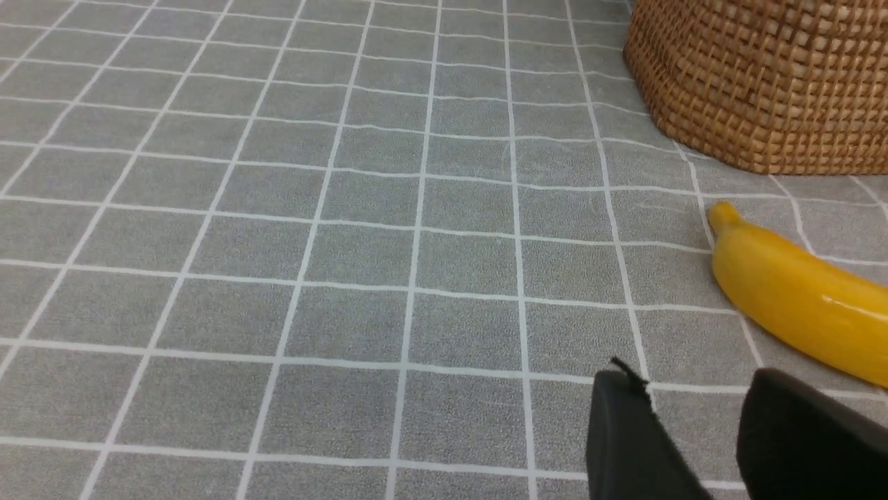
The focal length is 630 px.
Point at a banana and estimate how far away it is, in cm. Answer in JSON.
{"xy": [815, 304], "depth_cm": 23.9}
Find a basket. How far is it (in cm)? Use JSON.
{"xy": [760, 71], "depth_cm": 30.8}
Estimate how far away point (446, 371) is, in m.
0.235
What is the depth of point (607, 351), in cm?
24.8
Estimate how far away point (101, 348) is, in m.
0.231
